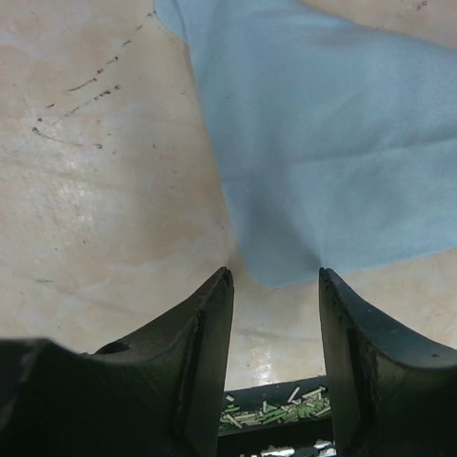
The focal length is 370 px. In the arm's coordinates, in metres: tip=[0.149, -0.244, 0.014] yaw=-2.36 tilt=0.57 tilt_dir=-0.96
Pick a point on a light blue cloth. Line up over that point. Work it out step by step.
Light blue cloth: at (370, 148)
Spot straight below the gripper: (274, 271)
Error right in the picture ≈ 0.037 m
Error up in the picture ≈ 0.050 m
Picture right, in the arm's axes = (cos(yaw), sin(yaw)) = (cos(-2.36), sin(-2.36)) = (-0.710, -0.704)
Picture up, in the arm's axes = (-sin(yaw), cos(yaw)) = (0.704, -0.710)
Move = error right × picture right + error up × picture up = 0.037 × (-0.710, -0.704) + 0.050 × (0.704, -0.710) = (0.009, -0.062) m
Goal = tip + move = (0.149, -0.244) + (0.009, -0.062) = (0.158, -0.306) m
Length of the move = √(0.009² + (-0.062)²) = 0.063 m
Lined up before moving (within 0.02 m)? 0.063 ≥ 0.02, so no
